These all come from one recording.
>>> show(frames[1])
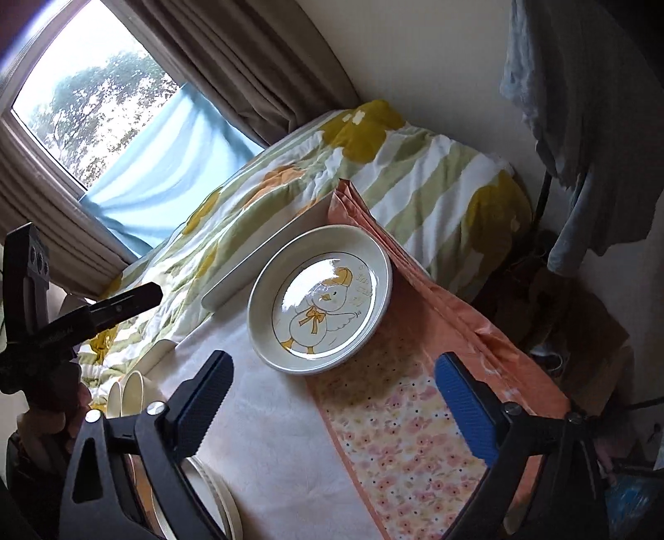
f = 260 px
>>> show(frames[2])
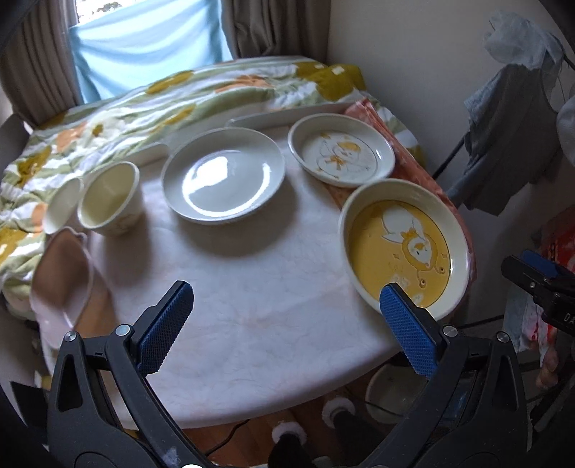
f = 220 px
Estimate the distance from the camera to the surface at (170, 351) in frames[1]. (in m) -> about 0.378 meters
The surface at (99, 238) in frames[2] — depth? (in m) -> about 0.254 meters
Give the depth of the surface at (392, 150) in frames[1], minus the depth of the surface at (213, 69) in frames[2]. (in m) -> -0.262 meters
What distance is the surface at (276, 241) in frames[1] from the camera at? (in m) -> about 0.338 meters
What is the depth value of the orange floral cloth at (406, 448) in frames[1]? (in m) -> about 0.177 meters
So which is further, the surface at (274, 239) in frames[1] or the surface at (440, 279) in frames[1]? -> the surface at (440, 279) in frames[1]
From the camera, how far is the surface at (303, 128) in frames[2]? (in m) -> about 0.360 meters
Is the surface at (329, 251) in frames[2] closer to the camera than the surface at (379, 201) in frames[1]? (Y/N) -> Y
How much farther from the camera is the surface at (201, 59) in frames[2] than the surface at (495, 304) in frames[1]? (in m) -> 0.454 meters
